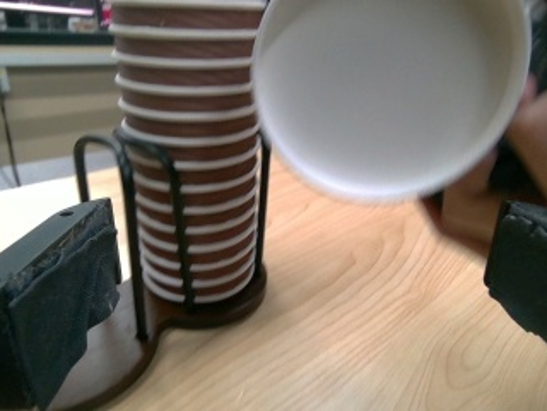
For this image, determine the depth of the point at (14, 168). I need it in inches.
52.7
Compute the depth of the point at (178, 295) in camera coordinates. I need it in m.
0.257
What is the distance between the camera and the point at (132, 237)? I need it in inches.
8.0
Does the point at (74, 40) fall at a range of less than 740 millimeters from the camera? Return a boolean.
False
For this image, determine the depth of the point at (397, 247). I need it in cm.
37.9
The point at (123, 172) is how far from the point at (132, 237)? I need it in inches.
1.5
